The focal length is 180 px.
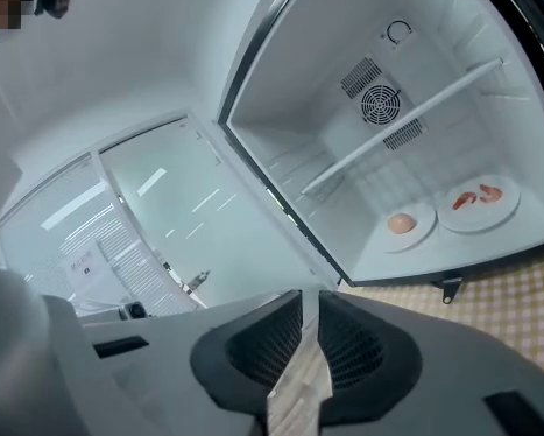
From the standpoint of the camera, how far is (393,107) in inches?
10.09

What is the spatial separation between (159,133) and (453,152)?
2.075m

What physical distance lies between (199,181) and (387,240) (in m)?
1.585

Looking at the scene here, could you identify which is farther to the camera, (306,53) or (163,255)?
(163,255)

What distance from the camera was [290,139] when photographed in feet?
1.237

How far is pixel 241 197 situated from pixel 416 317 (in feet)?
5.440

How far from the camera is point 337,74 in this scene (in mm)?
294

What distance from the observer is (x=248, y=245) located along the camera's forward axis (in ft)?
5.175

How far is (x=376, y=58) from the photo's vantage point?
22.5cm

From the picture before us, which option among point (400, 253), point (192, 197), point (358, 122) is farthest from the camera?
point (192, 197)

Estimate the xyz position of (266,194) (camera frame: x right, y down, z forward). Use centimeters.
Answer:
(-6.0, -22.9, 170.4)

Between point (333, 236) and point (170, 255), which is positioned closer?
point (333, 236)

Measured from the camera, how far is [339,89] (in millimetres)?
315

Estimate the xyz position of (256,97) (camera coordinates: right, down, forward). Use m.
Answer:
(-0.035, -0.212, 0.278)

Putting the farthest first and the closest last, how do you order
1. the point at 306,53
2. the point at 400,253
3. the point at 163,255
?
1. the point at 163,255
2. the point at 400,253
3. the point at 306,53

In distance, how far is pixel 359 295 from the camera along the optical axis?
38.2 centimetres

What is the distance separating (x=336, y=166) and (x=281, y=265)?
144.5 cm

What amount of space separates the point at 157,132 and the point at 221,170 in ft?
2.479

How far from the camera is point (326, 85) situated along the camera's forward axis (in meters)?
0.326

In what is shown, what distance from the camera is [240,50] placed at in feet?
3.379

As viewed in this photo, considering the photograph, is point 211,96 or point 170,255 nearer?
point 170,255

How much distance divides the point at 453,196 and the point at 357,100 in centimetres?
29.0

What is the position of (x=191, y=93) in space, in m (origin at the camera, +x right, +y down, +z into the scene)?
(-0.957, -1.346, 1.698)
